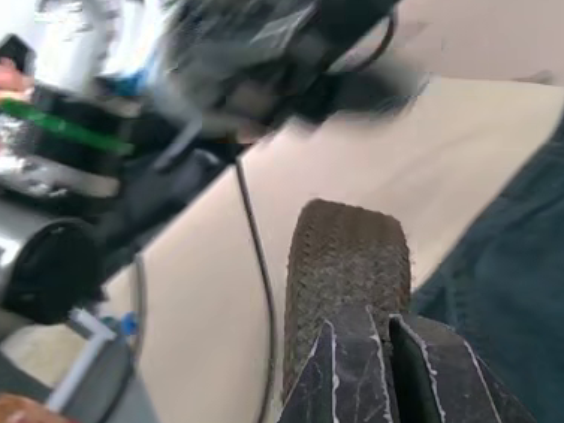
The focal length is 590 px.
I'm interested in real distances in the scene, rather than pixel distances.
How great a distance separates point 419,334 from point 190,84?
0.760ft

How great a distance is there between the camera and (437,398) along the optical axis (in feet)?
0.208

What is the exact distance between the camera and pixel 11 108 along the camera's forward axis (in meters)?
0.377

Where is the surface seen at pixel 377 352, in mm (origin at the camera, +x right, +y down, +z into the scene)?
(12, 17, 70)

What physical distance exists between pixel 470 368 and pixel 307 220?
0.259 feet

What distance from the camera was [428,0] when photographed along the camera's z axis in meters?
0.677

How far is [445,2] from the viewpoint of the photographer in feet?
2.120

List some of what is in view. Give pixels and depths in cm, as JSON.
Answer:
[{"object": "woven strap", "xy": [346, 256], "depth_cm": 12.8}]

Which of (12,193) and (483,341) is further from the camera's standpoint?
(12,193)

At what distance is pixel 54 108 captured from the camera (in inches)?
13.96

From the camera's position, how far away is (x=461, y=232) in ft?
1.183

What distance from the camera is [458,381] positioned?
6.6 cm

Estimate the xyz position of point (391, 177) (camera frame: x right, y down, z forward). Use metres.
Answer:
(0.086, -0.026, 0.460)

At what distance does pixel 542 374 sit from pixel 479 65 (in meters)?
0.326

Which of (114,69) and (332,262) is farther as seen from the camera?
(114,69)

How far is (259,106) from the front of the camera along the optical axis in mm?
288

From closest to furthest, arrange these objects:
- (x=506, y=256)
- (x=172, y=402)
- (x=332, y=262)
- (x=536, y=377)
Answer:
(x=332, y=262)
(x=536, y=377)
(x=506, y=256)
(x=172, y=402)

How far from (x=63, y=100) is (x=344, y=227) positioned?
263 mm
